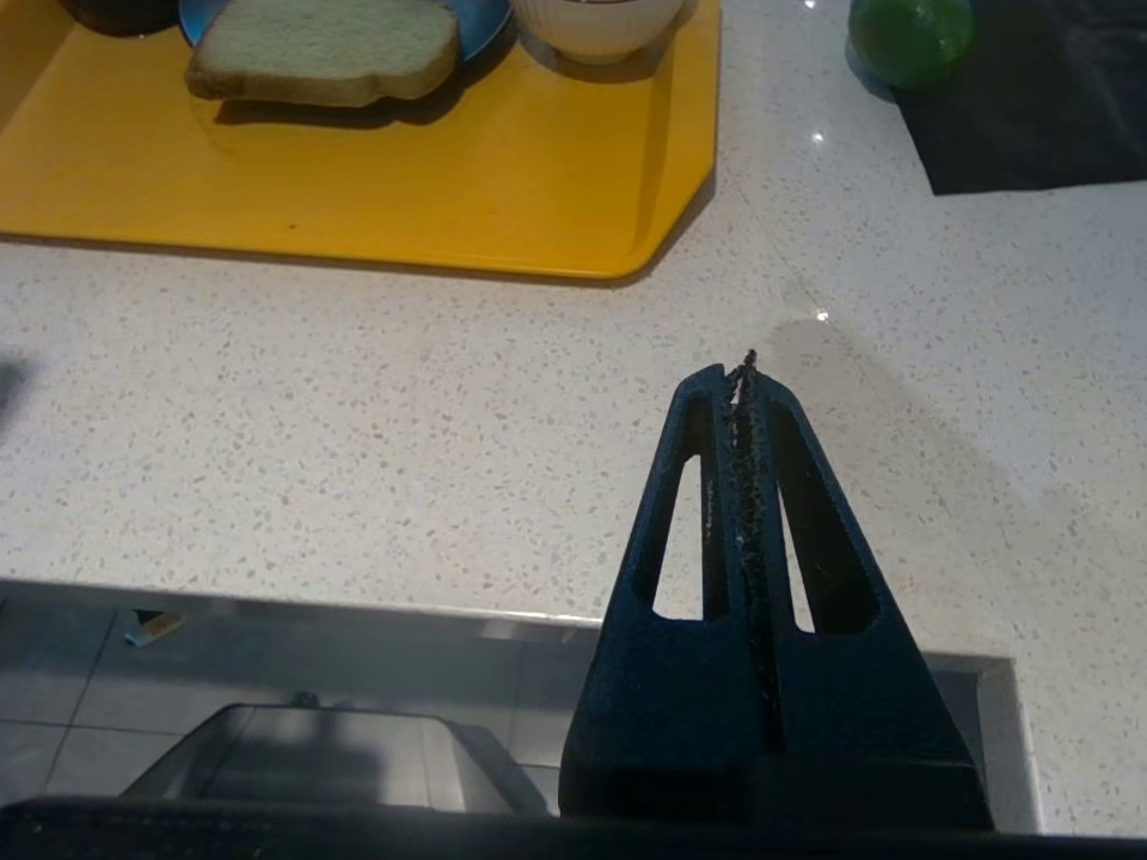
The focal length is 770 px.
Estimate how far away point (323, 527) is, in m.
0.335
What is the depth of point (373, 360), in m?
0.376
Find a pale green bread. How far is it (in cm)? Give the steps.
Pixel: (305, 51)
Opposite edges: (194, 53), (457, 53)
Span in pixels = 457 - 194 = 263 px
Actual span: about 14.3 cm
Distance from the camera = focal length * actual span / span in pixels = 770 * 14.3 / 263 = 41.9 cm
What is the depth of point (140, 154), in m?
0.430
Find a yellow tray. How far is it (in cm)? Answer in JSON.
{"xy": [539, 180], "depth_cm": 43.4}
